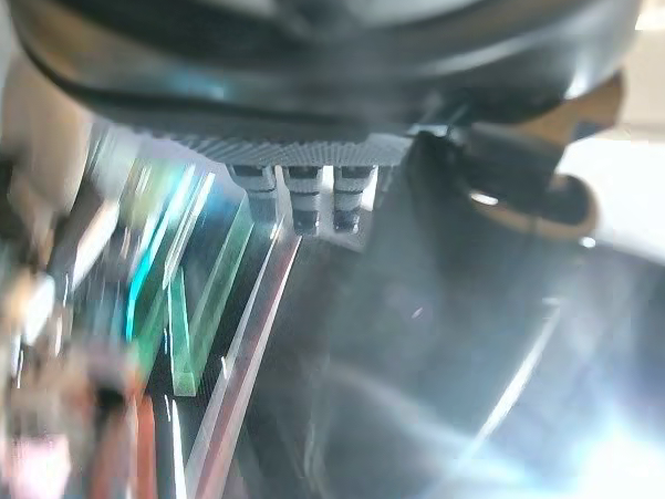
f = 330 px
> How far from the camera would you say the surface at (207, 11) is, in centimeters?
4.2 cm.
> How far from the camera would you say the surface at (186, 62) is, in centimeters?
4.9 cm.
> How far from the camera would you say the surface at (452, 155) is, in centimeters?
7.2 cm.
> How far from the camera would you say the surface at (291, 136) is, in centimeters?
6.5 cm.
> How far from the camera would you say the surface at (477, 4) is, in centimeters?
4.4 cm.
